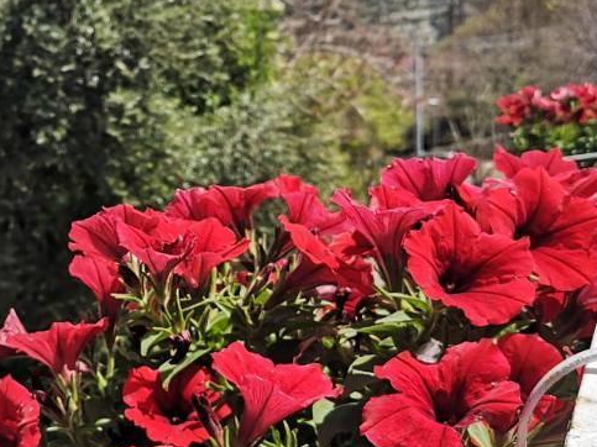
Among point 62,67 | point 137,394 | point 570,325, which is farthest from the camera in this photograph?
point 62,67

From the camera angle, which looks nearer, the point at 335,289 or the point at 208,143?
the point at 335,289

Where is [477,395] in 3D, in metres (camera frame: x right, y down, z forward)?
(0.11, 0.10, 0.68)

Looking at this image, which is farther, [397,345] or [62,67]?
[62,67]

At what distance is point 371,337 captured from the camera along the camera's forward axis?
2.68ft

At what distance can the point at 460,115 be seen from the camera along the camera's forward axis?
1768 centimetres

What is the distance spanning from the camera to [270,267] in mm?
880

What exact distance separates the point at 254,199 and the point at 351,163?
670cm

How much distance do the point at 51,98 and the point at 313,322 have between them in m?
3.53

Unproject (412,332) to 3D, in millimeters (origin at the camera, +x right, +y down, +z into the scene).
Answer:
(80, 79, 813)

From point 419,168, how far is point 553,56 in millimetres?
15156

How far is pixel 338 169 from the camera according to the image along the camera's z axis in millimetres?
5384

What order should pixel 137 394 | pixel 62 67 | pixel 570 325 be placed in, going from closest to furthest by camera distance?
pixel 137 394 → pixel 570 325 → pixel 62 67

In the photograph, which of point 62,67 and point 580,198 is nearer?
point 580,198

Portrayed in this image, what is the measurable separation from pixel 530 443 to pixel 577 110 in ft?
10.4

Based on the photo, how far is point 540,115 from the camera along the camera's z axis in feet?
12.7

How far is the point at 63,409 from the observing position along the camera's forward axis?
772 millimetres

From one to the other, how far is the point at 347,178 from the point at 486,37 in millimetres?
14114

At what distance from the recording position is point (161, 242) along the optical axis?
32.7 inches

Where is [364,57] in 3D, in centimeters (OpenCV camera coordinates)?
(54, -142, 968)

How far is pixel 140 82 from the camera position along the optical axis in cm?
430

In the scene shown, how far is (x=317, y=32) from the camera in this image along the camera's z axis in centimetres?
924

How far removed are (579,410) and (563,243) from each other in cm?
21
